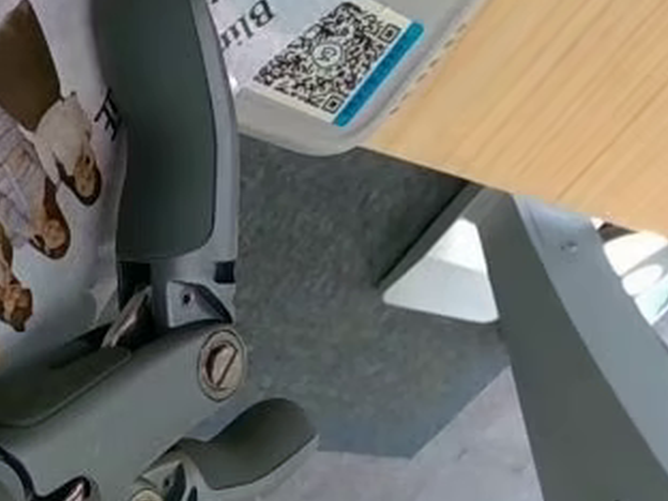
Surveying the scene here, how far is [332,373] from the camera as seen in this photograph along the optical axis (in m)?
1.551

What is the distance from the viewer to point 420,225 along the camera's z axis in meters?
1.369

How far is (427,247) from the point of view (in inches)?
54.56

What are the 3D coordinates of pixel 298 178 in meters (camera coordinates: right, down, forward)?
(-0.050, -0.096, 1.231)

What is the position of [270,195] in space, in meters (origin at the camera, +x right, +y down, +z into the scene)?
(-0.087, -0.073, 1.235)

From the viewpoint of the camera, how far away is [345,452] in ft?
5.643

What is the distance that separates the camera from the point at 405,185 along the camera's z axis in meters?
1.300

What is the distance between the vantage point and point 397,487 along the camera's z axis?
6.089 ft

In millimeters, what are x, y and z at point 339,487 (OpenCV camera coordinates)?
(1, 440, 1793)

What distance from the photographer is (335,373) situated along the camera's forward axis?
1553 millimetres

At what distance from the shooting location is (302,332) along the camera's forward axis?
4.772ft

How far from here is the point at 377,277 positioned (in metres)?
1.417
